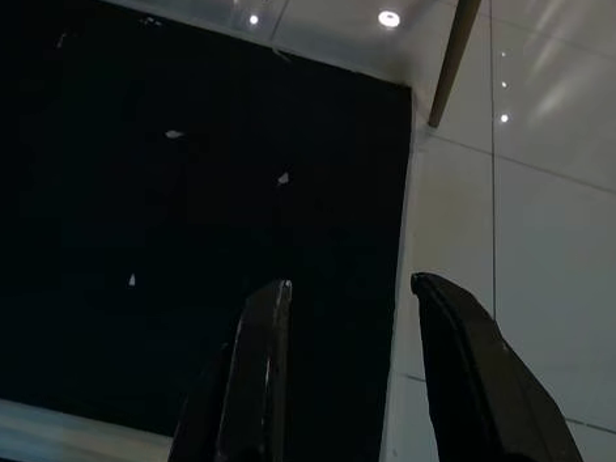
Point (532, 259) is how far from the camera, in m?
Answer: 0.984 metres
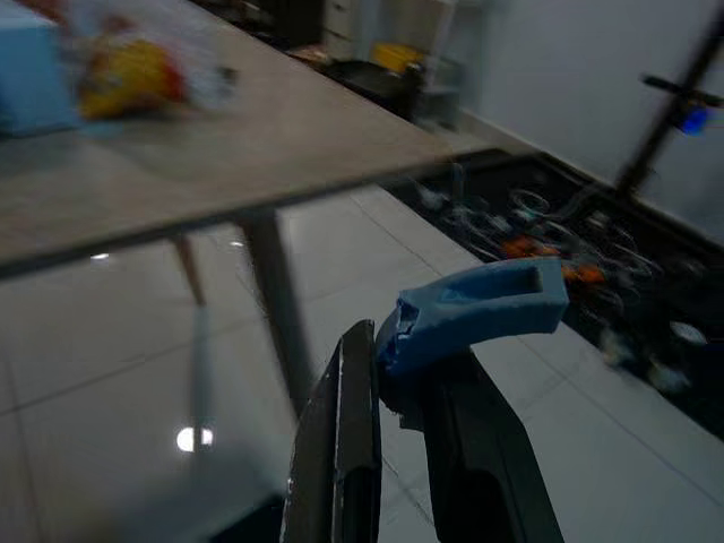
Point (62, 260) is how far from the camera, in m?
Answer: 0.246 metres
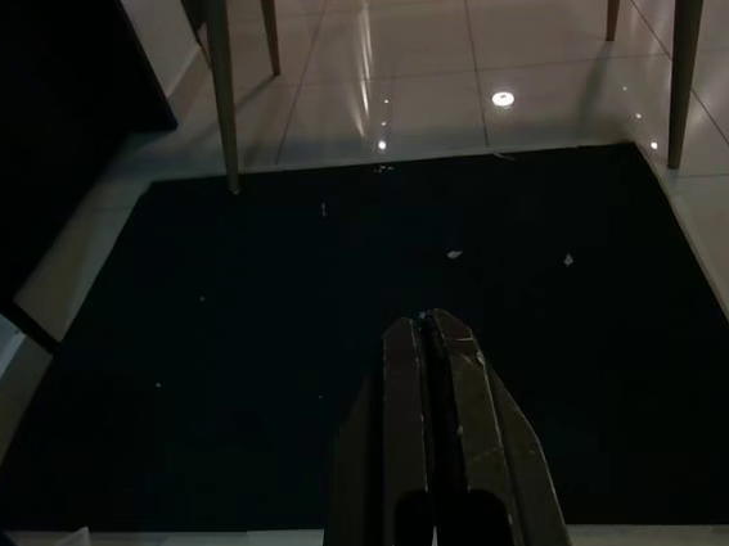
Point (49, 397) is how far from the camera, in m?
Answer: 0.986 metres
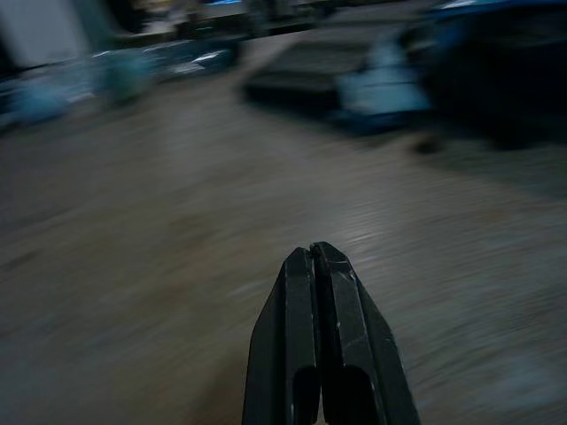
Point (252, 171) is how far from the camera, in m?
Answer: 0.272 metres
